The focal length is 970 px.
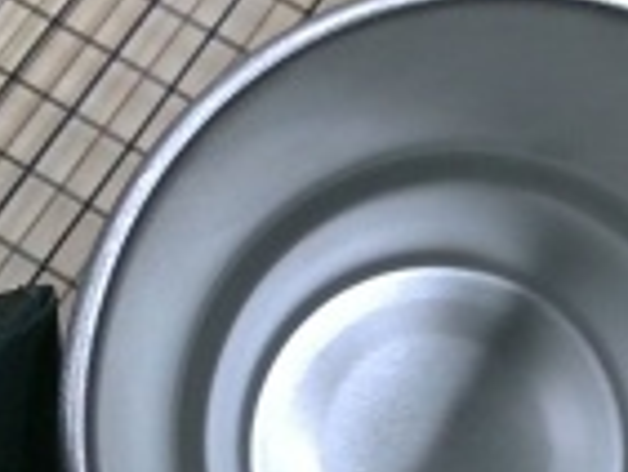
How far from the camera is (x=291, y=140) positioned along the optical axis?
0.288ft

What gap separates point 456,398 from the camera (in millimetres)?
100

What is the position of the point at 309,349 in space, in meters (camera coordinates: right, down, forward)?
(0.000, 0.012, 0.102)

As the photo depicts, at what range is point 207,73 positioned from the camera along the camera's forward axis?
19.0 cm

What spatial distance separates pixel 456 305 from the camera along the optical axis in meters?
0.101

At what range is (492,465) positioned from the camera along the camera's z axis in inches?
3.86

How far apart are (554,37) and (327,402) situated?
1.80 inches

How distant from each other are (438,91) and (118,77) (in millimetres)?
113

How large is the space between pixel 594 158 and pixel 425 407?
0.106 ft

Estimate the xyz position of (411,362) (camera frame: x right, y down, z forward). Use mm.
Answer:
(11, 13, 101)

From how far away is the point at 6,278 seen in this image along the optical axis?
0.587 feet

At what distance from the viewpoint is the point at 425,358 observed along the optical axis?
10.1 centimetres

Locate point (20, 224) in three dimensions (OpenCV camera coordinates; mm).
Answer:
(-53, -2, 181)

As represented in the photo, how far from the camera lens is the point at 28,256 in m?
0.180

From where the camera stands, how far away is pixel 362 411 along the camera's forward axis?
0.356 ft
